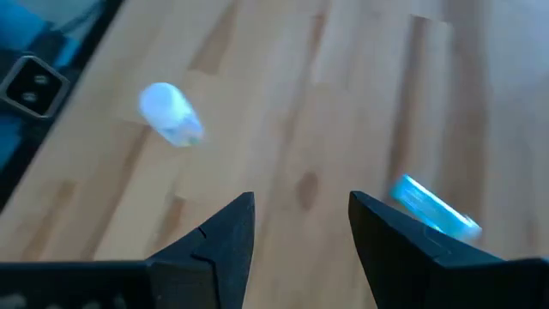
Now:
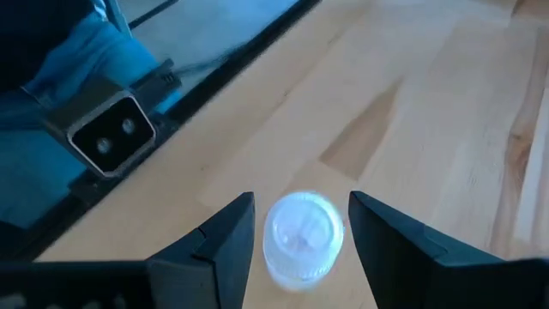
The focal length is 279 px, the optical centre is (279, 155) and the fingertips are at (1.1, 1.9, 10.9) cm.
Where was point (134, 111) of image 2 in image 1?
[39, 69]
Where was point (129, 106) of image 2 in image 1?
[34, 66]
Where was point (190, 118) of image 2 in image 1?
[88, 63]
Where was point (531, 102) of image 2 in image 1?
out of view
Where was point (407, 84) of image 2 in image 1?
out of view
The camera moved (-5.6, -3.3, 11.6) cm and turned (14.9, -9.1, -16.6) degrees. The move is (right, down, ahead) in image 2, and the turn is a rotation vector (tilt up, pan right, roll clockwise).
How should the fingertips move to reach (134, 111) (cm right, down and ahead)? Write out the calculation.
Match in image 1: (39, 69)
Lens distortion: small, but the shift is too small to rely on once the turn is undone
Depth ≈ 17.4 cm
Right of the camera ≈ -9.2 cm
Down from the camera ≈ -2.8 cm
Offset = (right, down, depth) - fingertips = (-9.2, -2.8, 17.4) - (1.1, 1.9, 10.9) = (-10.3, -4.7, 6.5) cm
Between the fingers? no
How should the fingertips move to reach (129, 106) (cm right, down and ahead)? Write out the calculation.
Match in image 1: (34, 66)
Lens distortion: small, but the shift is too small to rely on once the turn is undone
Depth ≈ 17.0 cm
Right of the camera ≈ -9.3 cm
Down from the camera ≈ -3.0 cm
Offset = (right, down, depth) - fingertips = (-9.3, -3.0, 17.0) - (1.1, 1.9, 10.9) = (-10.4, -4.9, 6.1) cm
Between the fingers? no
